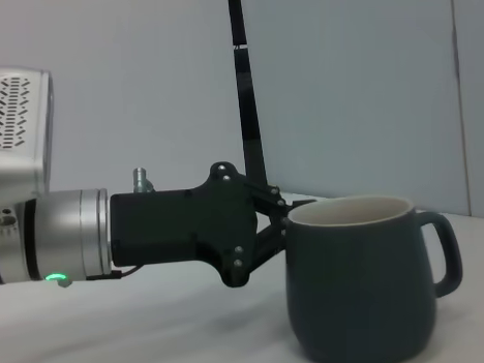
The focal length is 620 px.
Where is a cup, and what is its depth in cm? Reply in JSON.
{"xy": [357, 298], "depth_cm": 36.9}
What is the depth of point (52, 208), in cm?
39.7
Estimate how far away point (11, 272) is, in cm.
39.2
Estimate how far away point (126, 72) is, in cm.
89.1
